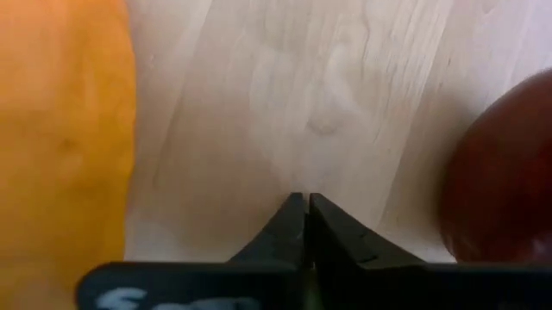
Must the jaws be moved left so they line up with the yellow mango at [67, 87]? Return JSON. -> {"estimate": true}
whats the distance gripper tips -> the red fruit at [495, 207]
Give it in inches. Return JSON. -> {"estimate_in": 2.5}
